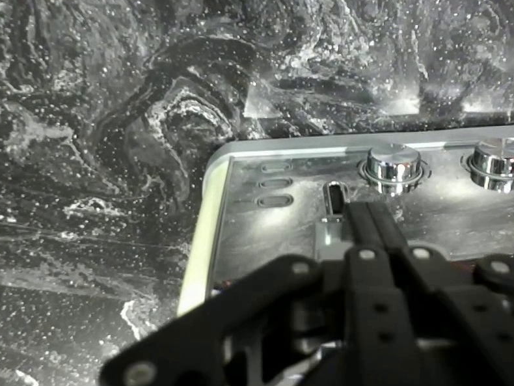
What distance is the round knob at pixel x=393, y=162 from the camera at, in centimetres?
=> The round knob at pixel x=393, y=162 lies at roughly 24.7 centimetres from the camera.
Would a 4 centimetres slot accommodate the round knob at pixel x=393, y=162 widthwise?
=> Yes
